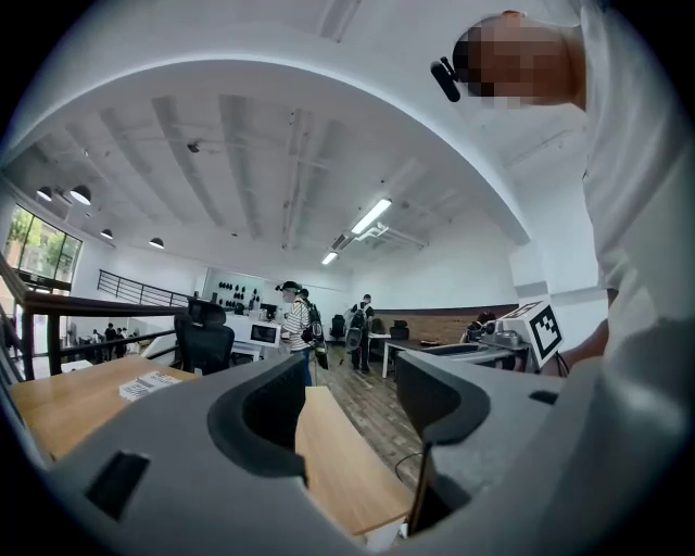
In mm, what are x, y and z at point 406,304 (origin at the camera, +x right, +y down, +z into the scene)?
(1356, 698, 3749)

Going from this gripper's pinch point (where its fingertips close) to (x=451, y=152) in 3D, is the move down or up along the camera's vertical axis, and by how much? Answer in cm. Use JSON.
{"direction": "up", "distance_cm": 79.8}

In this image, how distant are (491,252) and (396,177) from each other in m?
1.917

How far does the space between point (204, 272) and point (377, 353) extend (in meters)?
6.767

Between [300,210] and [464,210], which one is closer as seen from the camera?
[464,210]

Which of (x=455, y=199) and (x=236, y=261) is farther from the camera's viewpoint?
(x=236, y=261)

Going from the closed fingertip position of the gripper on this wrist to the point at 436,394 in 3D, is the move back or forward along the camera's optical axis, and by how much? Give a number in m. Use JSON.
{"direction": "back", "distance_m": 0.051}

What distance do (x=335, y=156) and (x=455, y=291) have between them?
10.055 feet

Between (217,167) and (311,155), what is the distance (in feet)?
7.384

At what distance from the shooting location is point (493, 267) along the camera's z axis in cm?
202.2

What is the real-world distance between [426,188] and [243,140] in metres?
3.157

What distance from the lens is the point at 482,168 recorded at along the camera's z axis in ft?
2.980

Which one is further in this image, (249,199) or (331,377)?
(249,199)

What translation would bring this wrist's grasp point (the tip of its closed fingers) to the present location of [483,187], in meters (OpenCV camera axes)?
(0.998, -0.715, 0.829)

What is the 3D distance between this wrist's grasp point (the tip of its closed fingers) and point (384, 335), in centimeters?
433.3

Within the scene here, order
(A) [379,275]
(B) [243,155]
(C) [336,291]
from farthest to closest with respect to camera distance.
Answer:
(C) [336,291] > (A) [379,275] > (B) [243,155]

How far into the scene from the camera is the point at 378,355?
424.6cm

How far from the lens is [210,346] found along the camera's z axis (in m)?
0.915

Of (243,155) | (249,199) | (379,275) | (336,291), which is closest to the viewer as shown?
(243,155)

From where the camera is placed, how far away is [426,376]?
6.6 centimetres

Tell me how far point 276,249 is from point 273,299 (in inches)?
71.68

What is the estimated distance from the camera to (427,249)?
3.379 m

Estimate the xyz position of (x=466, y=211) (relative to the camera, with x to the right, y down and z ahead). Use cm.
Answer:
(217.4, -119.7, 256.7)

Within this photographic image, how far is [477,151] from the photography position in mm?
1010

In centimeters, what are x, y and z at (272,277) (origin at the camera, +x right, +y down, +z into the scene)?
(-274.7, 7.6, 549.0)

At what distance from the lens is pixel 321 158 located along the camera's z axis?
2.322 meters

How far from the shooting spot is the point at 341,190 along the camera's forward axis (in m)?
3.001
